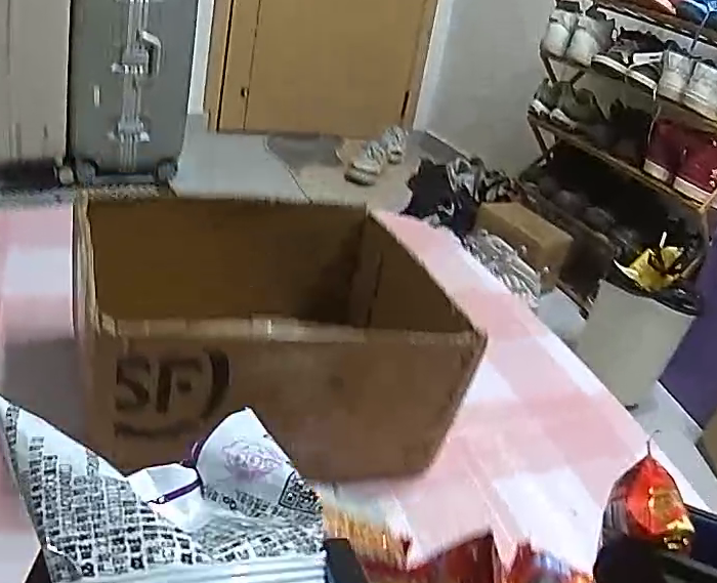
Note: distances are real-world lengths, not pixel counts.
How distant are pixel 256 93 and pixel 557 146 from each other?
160.2cm

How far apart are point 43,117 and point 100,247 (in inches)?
73.89

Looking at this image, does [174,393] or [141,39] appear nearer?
[174,393]

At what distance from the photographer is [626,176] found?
2.212 meters

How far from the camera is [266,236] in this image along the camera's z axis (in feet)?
1.776

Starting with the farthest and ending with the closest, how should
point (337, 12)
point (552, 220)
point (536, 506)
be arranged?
point (337, 12) → point (552, 220) → point (536, 506)

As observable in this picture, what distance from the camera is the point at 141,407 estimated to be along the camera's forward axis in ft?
1.080

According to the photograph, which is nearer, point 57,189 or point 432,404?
point 432,404

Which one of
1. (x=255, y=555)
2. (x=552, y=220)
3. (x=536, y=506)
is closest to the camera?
(x=255, y=555)

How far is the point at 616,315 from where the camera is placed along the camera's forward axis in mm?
1672

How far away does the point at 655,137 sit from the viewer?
193.9cm

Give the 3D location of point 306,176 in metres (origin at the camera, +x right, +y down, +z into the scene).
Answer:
(-0.217, -0.515, 2.808)

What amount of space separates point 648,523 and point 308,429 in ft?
0.707

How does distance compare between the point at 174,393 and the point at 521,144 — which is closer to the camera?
the point at 174,393

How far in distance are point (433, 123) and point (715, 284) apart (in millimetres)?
2365

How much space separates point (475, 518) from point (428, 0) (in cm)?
357.1

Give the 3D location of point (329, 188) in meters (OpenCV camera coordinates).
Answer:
(-0.116, -0.450, 2.743)

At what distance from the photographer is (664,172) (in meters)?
1.919

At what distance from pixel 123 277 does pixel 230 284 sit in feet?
0.307

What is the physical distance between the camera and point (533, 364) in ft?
2.040

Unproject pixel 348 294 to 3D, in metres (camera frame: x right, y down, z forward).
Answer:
(-0.009, 0.003, 0.584)

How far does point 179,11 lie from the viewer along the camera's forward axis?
2.106 m

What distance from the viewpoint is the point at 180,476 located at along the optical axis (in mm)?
112
